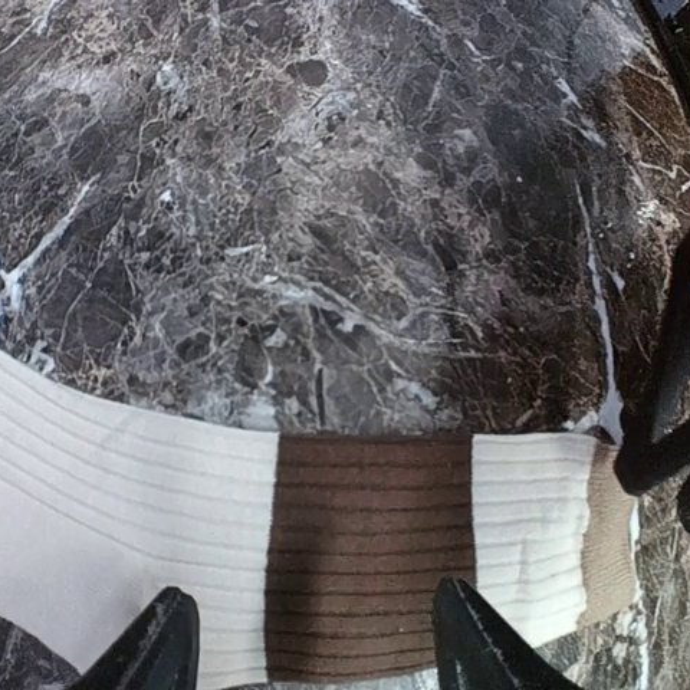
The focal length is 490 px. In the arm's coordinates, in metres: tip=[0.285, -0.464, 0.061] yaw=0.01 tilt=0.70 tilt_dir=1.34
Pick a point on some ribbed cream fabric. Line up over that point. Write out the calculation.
Ribbed cream fabric: pixel (48, 502)
Spot straight below the gripper: (290, 573)
Gap right in the picture ≈ -0.070 m
Gap up in the picture ≈ 0.018 m
Picture right, in the arm's axes = (cos(yaw), sin(yaw)) = (cos(0.01), sin(0.01)) = (1.000, 0.010)
Picture up, in the arm's axes = (-sin(yaw), cos(yaw)) = (-0.010, 1.000)
Move = gap right × picture right + gap up × picture up = -0.070 × (1.000, 0.010) + 0.018 × (-0.010, 1.000) = (-0.070, 0.017) m
Target = tip + move = (0.285, -0.464) + (-0.070, 0.017) = (0.215, -0.447) m
Distance to move = √((-0.070)² + 0.017²) = 0.072 m
Lined up to begin with (within 0.02 m)? 0.072 ≥ 0.02, so no
